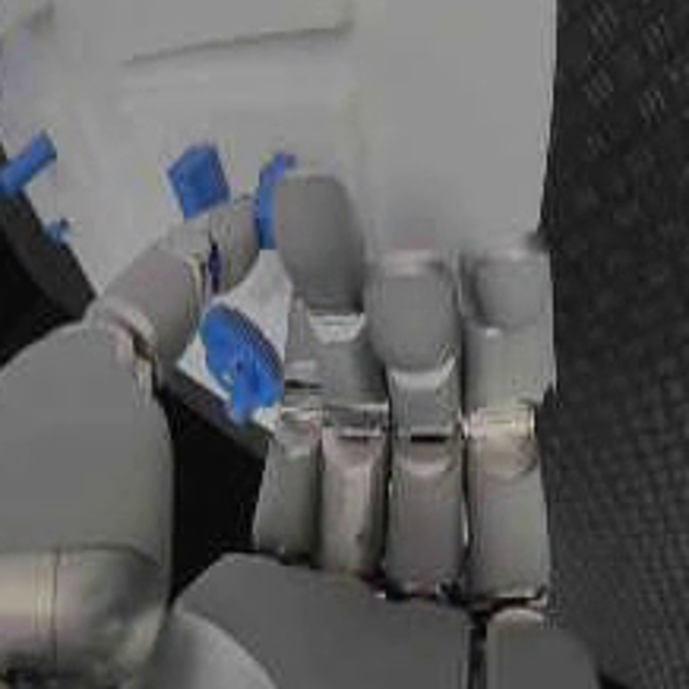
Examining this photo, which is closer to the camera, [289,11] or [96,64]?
[289,11]

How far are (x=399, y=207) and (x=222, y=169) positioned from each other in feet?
0.218

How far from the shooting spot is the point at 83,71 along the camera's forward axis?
0.547 ft

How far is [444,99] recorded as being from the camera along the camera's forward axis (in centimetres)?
10.4

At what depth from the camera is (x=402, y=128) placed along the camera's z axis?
0.115 meters

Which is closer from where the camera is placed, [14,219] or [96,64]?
[96,64]

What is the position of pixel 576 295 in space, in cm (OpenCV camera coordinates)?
(7.1, -1.1, 12.4)

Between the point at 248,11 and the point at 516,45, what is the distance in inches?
2.79

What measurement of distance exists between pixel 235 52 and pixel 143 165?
0.091 meters

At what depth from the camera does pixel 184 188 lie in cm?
13.9

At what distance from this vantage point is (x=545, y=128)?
96 mm

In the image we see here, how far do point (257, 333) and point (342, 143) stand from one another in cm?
12.0

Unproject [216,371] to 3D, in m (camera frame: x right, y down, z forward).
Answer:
(-0.074, 0.013, 0.245)

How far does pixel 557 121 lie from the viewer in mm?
97

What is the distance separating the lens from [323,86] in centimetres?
11.8

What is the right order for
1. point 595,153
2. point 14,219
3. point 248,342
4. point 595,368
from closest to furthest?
1. point 595,153
2. point 595,368
3. point 248,342
4. point 14,219

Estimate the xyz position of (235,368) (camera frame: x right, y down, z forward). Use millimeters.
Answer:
(-59, 11, 233)

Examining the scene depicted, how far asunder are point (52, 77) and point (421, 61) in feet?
0.687

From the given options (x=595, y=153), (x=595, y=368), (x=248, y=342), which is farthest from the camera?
(x=248, y=342)

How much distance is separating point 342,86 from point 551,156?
2.32 inches

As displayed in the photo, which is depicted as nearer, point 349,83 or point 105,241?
point 349,83

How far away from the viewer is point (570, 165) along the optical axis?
10.3 centimetres

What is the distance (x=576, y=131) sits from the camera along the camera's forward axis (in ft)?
0.317
